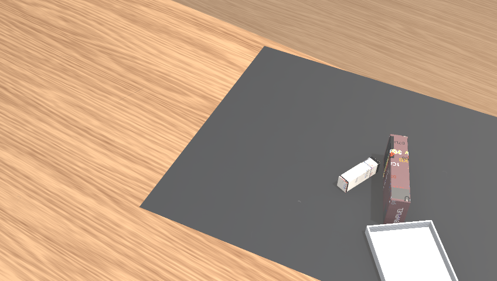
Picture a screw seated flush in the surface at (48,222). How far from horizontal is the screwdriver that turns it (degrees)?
90
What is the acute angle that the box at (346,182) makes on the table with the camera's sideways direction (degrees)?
39
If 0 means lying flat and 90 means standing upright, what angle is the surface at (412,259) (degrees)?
0
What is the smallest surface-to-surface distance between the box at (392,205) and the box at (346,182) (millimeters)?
6
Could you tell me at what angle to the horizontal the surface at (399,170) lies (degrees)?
0
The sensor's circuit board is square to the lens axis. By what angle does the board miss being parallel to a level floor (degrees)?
46
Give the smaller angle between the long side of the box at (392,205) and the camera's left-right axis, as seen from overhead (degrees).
81
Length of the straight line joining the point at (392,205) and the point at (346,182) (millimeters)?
69
